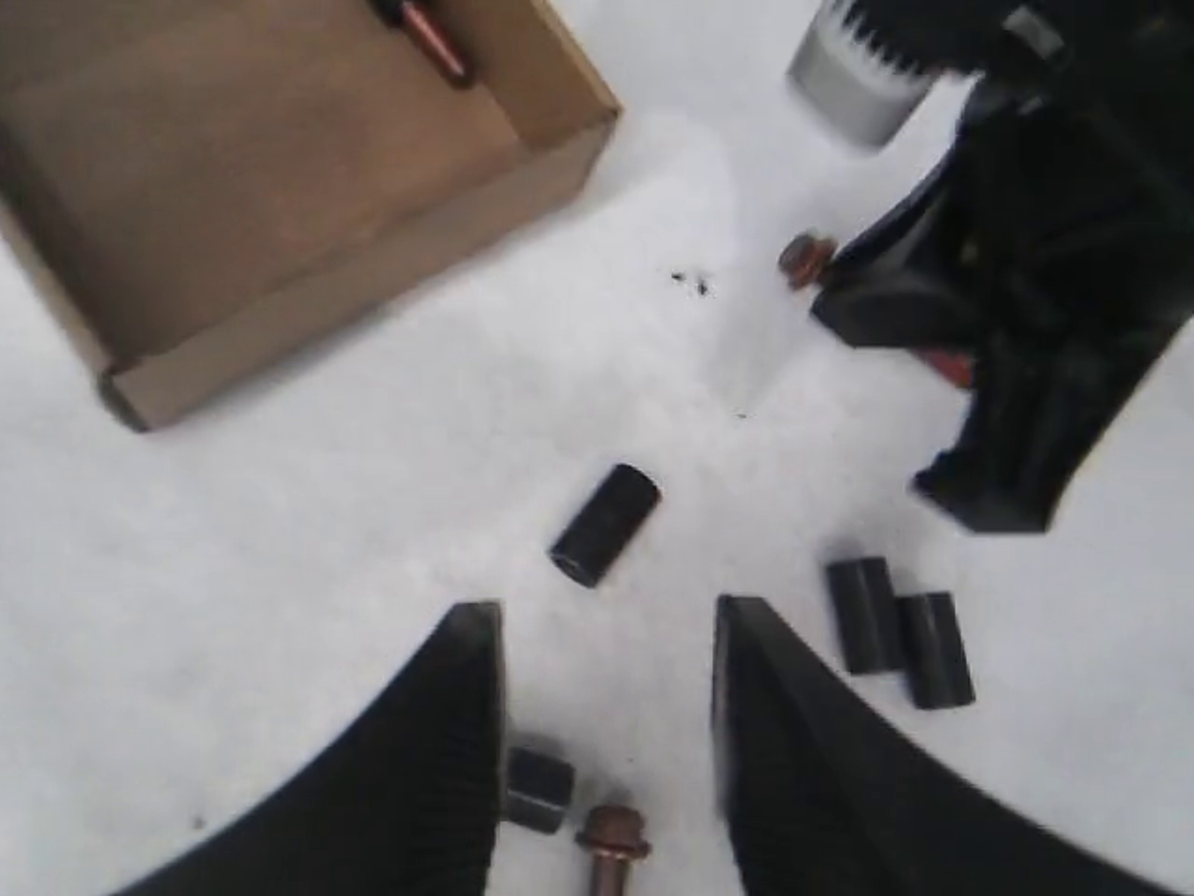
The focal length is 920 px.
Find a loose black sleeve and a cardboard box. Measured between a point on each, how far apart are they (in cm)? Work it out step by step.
Loose black sleeve: pixel (603, 525), depth ≈ 26.6 cm
Cardboard box: pixel (374, 262), depth ≈ 24.2 cm
Offset in the image plane ≈ 9.4 cm
Depth offset = 26.6 - 24.2 = 2.4 cm
Total distance = √(offset in the image plane² + depth offset²) = √(9.4² + 2.4²) = 9.7 cm
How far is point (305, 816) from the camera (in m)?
0.07
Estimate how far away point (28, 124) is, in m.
0.26
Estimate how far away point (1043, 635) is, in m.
0.31
